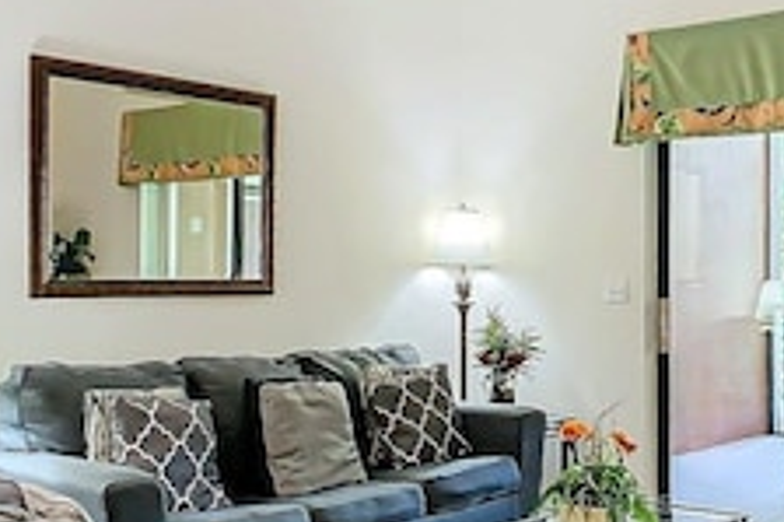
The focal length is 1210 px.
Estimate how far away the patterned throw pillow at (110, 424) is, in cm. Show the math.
Edge pixels: (82, 402), (188, 402)
True span ≈ 34.9 cm
Span in pixels = 188 − 82 = 106 px
Distance = focal length × true span ÷ span in pixels = 1210 × 34.9 ÷ 106 = 398.4 cm
